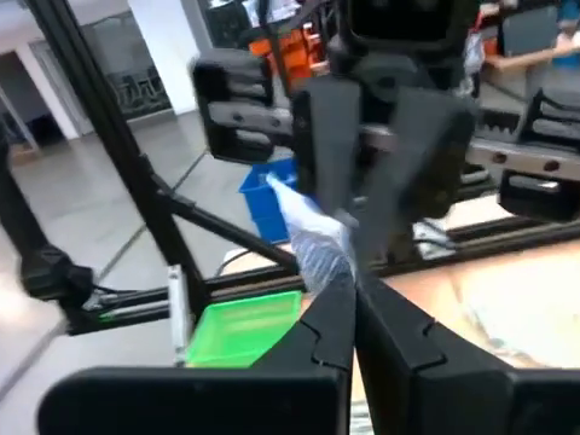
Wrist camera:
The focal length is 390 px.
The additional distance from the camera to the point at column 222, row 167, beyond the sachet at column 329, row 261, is 395cm.
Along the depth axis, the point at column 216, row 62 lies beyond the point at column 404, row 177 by 4cm.
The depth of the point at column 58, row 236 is 358cm.
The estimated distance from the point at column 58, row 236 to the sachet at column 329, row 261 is 403cm.
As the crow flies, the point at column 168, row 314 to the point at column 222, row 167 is 345cm.
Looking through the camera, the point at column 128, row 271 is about 268cm away.
